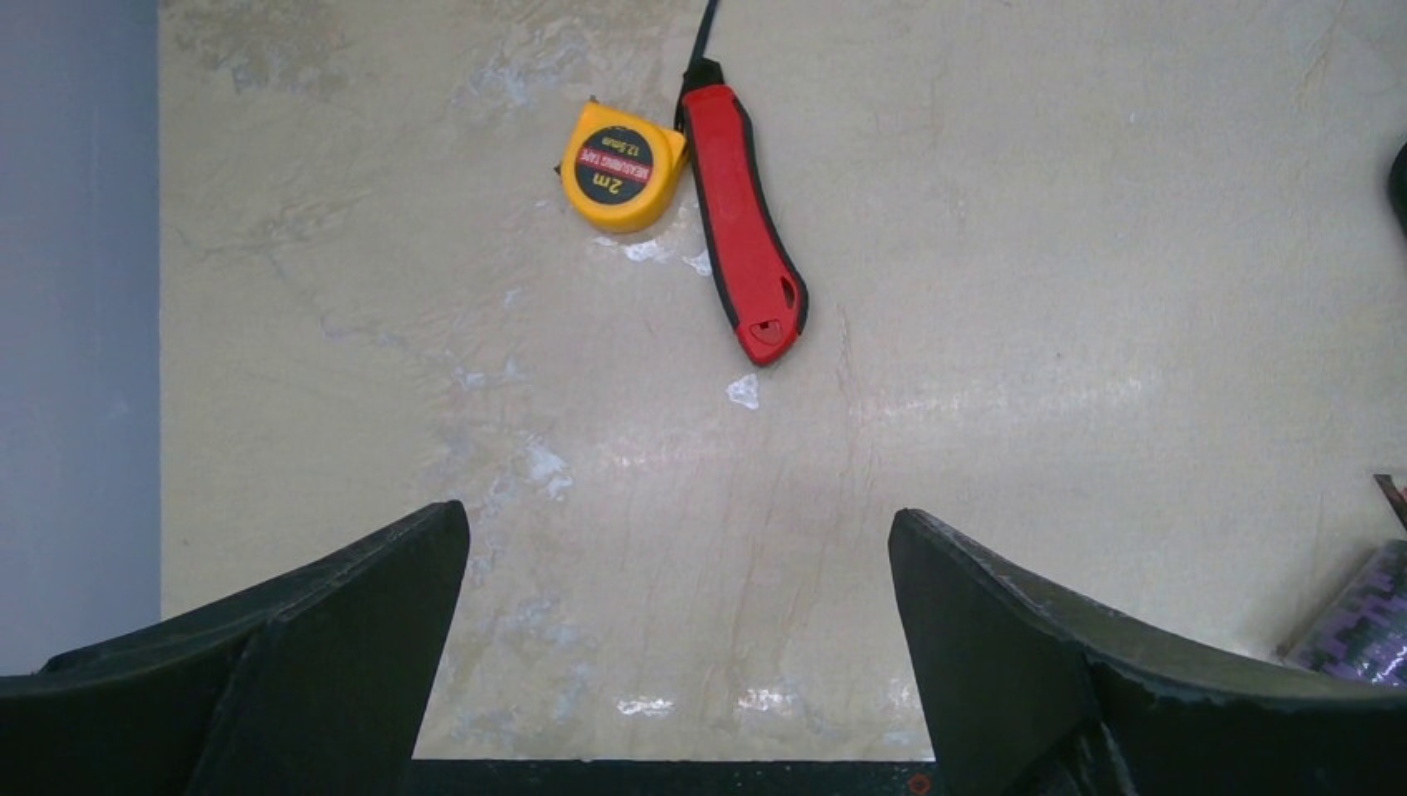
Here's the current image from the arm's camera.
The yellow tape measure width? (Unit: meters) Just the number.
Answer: 0.058
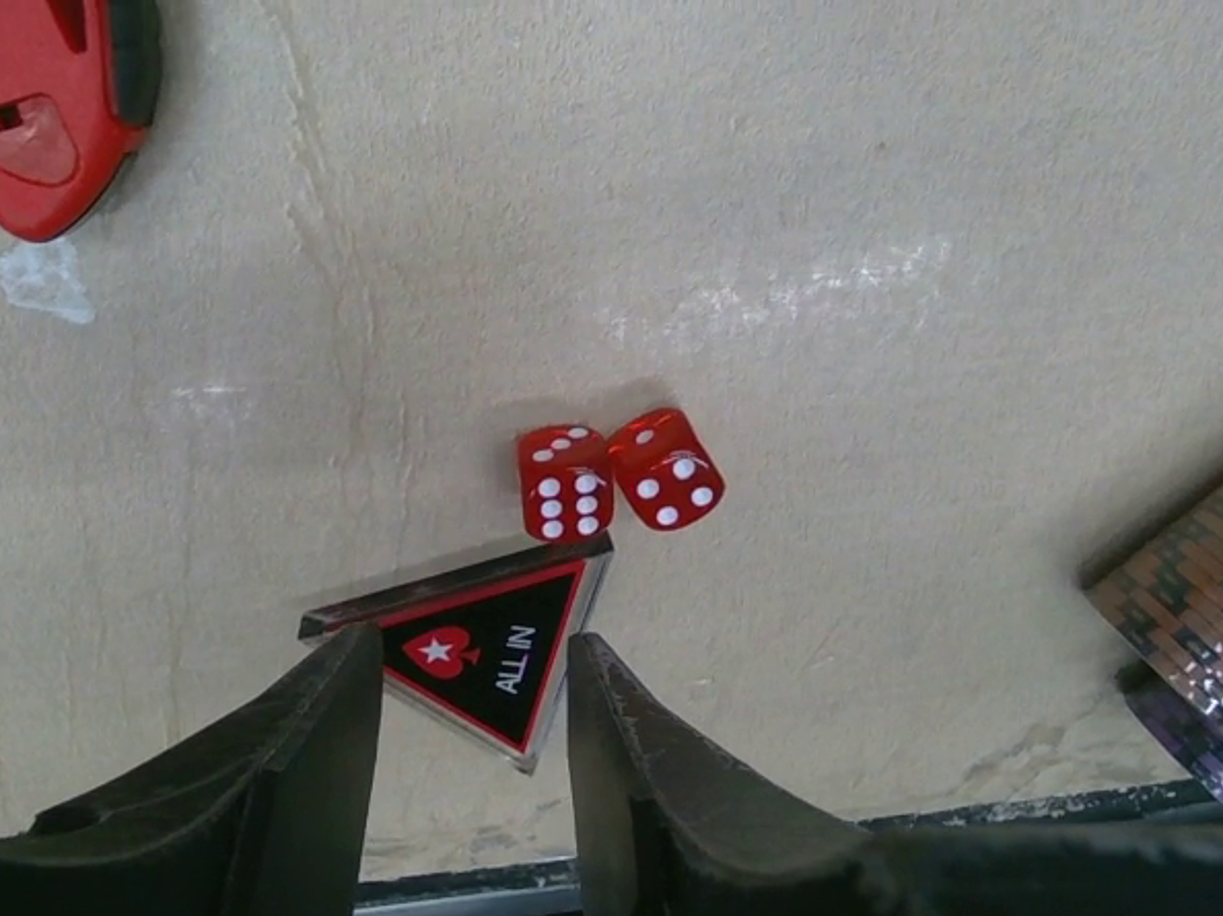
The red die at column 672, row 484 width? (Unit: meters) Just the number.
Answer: 0.018
